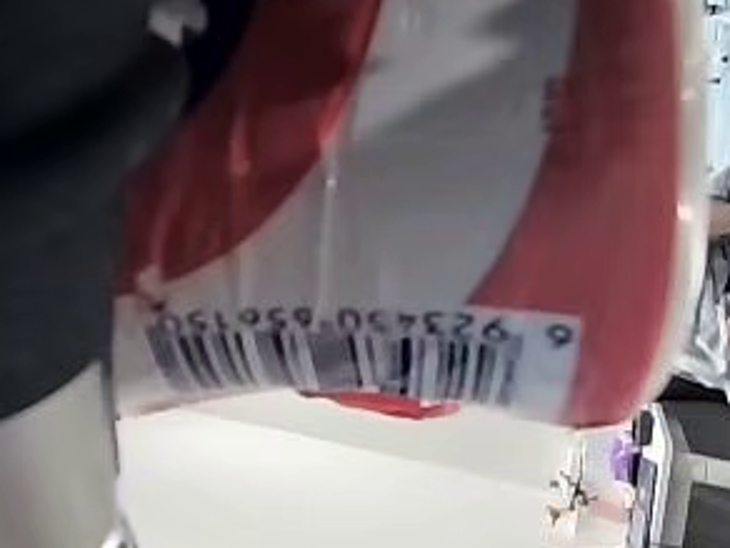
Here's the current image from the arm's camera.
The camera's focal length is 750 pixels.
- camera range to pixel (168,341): 0.082 meters
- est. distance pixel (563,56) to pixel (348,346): 0.036 meters
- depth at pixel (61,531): 0.074 meters
